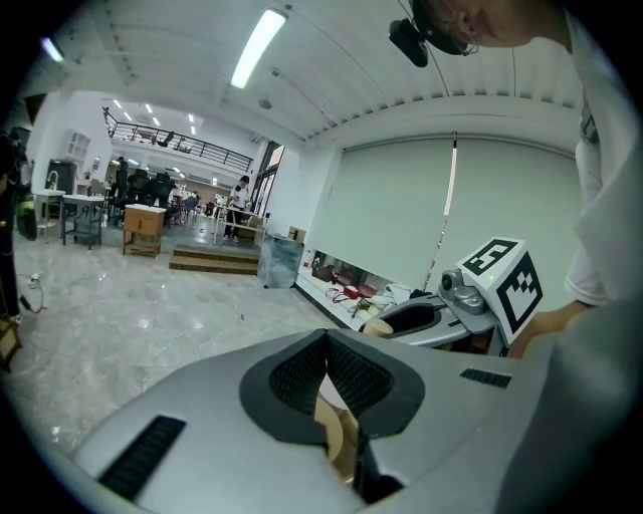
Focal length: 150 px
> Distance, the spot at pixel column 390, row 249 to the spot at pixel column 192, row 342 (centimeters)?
About 207.3 centimeters, straight-line.
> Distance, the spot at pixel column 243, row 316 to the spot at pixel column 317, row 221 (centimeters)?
About 175.0 centimeters, straight-line.
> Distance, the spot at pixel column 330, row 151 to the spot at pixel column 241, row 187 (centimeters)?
About 201.7 centimeters, straight-line.
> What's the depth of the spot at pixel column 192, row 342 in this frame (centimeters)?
Around 84.3 centimeters.
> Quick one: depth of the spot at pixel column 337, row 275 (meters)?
2.132 meters or so.
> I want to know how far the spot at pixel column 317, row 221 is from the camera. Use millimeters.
Looks like 2442 millimeters.
